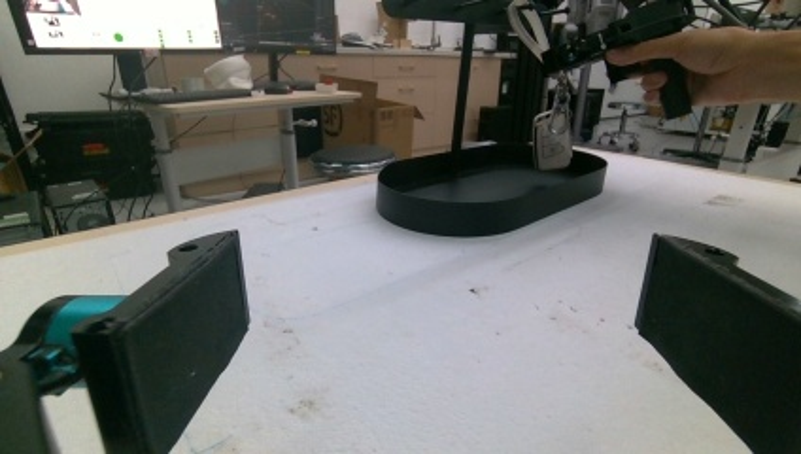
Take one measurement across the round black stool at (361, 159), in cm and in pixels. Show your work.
Actual span ~ 27.7 cm
Endpoints: (312, 163), (393, 158)
Apparent span = sqrt((393 - 312)**2 + (163 - 158)**2) = 81 px
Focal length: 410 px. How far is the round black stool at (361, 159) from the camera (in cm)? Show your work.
Distance = focal length * actual span / apparent span = 410 * 27.7 / 81 = 140.2 cm
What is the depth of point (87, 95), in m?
2.33
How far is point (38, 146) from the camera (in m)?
2.07
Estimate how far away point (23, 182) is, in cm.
199.5
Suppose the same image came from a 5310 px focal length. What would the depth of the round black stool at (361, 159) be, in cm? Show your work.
Distance = focal length * actual span / apparent span = 5310 * 27.7 / 81 = 1815.9 cm
